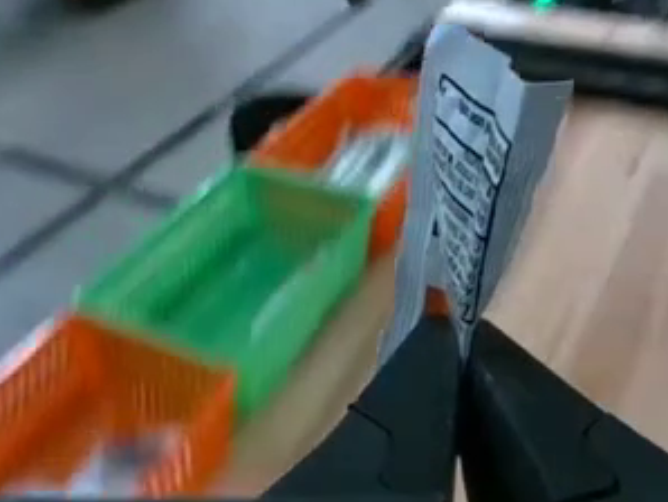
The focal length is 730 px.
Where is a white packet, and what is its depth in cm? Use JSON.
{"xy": [487, 115], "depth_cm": 9.0}
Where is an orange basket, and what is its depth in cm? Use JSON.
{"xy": [88, 388], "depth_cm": 39.2}
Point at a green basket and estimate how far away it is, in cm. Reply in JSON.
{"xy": [232, 283], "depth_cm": 47.3}
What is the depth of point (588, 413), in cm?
7.5
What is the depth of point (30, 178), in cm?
222.6
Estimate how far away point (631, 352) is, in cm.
41.0
